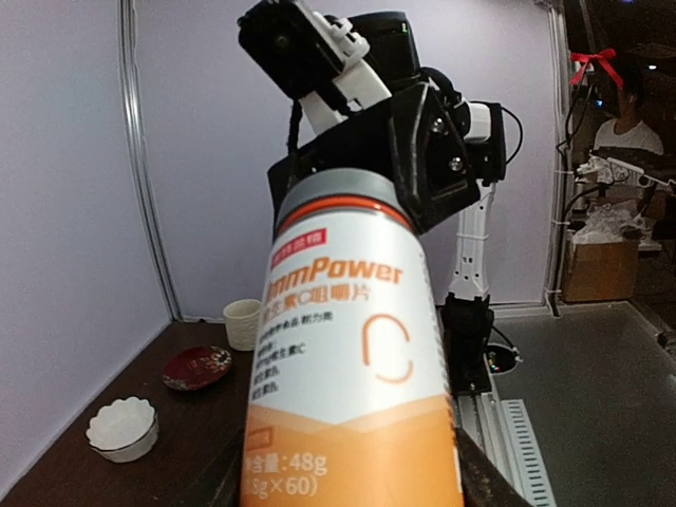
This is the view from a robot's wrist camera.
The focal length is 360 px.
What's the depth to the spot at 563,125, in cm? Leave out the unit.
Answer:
63.0
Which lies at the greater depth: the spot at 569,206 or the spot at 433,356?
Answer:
spot at 569,206
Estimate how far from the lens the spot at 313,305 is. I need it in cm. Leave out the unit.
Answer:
8.1
